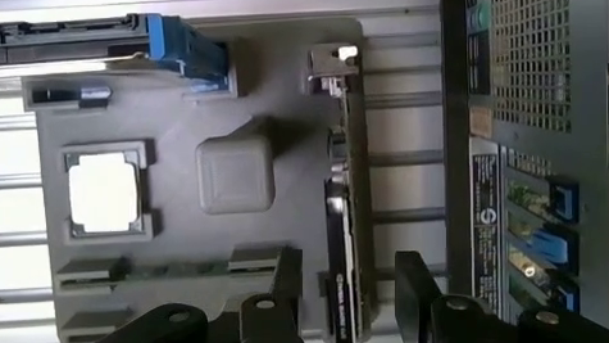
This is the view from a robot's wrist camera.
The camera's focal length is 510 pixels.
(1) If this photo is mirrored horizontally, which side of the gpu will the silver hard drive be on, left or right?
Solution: right
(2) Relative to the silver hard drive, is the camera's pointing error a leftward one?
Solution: no
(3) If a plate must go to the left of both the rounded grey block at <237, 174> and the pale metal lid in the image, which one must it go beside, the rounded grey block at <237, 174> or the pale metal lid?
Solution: the pale metal lid
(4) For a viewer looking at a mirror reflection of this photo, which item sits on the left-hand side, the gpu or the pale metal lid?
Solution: the gpu
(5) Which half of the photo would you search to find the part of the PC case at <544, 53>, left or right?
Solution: right
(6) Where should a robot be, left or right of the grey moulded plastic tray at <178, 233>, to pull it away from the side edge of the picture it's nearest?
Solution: right
